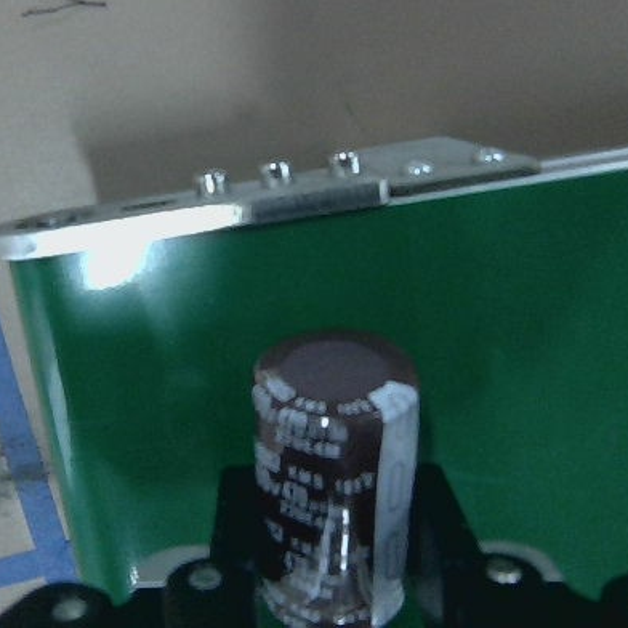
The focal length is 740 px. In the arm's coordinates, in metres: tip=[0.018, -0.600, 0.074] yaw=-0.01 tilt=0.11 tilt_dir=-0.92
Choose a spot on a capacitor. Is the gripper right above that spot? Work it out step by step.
Capacitor: pixel (337, 407)
Going straight down, the gripper lands at: (329, 512)
Gap right in the image ≈ -0.002 m
Gap up in the image ≈ 0.035 m
Image right, in the arm's axes = (cos(yaw), sin(yaw)) = (cos(-0.01), sin(-0.01)) = (1.000, -0.010)
Image up, in the arm's axes = (-sin(yaw), cos(yaw)) = (0.010, 1.000)
Move = gap right * image right + gap up * image up = -0.002 * (1.000, -0.010) + 0.035 * (0.010, 1.000) = (-0.002, 0.035) m
Target = tip + move = (0.018, -0.600) + (-0.002, 0.035) = (0.016, -0.565) m
Distance to move = sqrt((-0.002)^2 + 0.035^2) = 0.035 m
Lined up (within 0.02 m)? 0.035 >= 0.02, so no
